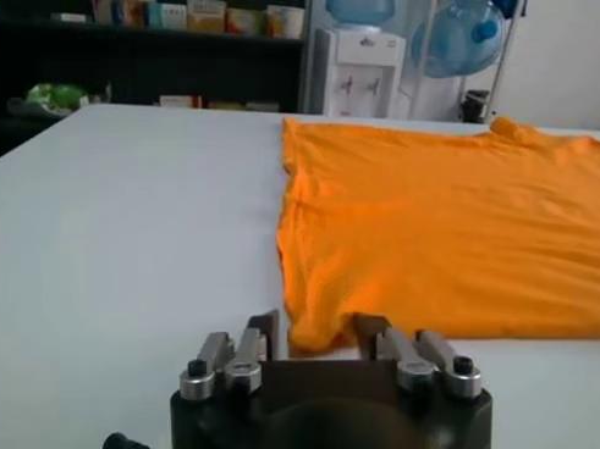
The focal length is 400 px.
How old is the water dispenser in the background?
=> I can't tell the water dispenser's age from this photo.
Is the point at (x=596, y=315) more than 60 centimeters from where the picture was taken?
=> no
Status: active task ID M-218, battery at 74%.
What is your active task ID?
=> My active task ID is M-218.
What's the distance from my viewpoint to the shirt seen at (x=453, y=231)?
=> 34.4 centimeters
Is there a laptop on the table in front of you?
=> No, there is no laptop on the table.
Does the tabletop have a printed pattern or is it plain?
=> The tabletop looks plain, with no printed pattern.
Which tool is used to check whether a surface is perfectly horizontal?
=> A spirit level
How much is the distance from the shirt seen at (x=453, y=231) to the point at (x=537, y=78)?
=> 211.2 centimeters
